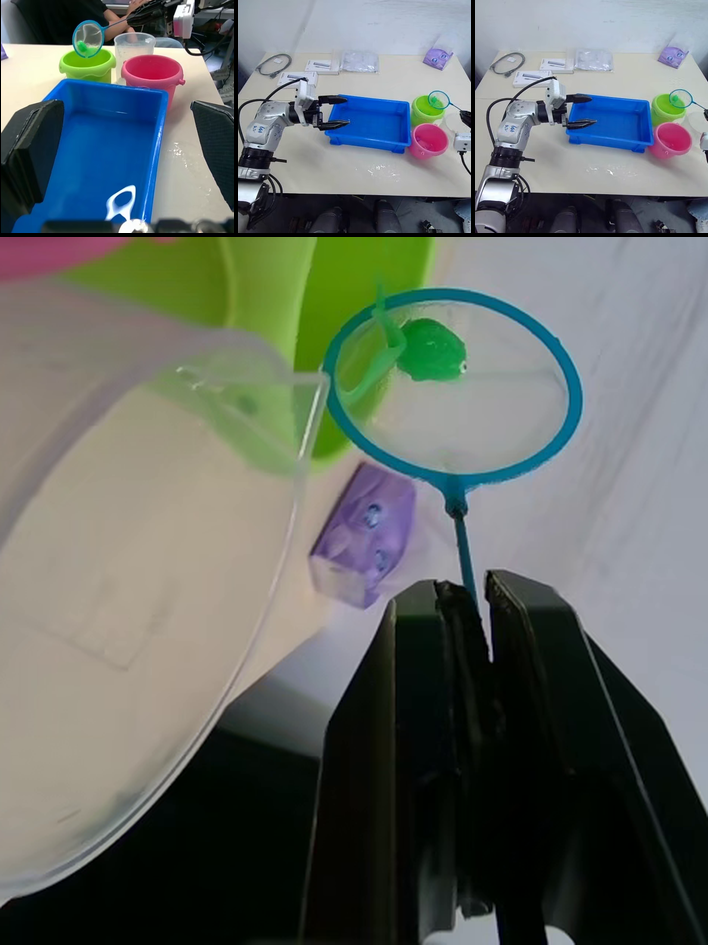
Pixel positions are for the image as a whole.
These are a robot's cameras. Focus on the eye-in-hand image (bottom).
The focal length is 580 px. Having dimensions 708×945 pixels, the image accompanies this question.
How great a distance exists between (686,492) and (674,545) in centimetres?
5.4

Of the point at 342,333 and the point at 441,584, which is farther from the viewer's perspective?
the point at 342,333

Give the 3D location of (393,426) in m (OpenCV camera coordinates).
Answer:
(0.011, -0.047, 0.164)

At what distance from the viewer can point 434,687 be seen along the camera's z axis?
64mm

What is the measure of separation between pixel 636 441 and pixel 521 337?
18.16 inches

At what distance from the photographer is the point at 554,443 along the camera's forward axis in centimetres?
16.7

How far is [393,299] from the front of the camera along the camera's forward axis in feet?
0.596

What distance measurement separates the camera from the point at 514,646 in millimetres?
69

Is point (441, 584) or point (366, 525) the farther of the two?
point (366, 525)

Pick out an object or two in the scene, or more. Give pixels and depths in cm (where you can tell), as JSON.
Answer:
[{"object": "net", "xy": [452, 380]}, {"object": "green fish", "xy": [430, 351], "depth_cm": 17.1}]

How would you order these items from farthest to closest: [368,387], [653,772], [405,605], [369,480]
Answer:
[369,480] > [368,387] > [405,605] > [653,772]

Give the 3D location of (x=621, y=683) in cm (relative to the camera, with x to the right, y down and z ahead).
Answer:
(3.1, 1.1, 6.5)

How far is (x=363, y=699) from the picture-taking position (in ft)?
0.218

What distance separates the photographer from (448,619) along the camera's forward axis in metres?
0.079

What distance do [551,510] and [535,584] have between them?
56.0cm

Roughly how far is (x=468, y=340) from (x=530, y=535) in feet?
1.507

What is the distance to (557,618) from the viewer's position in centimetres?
7.0

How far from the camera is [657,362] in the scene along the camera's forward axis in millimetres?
554
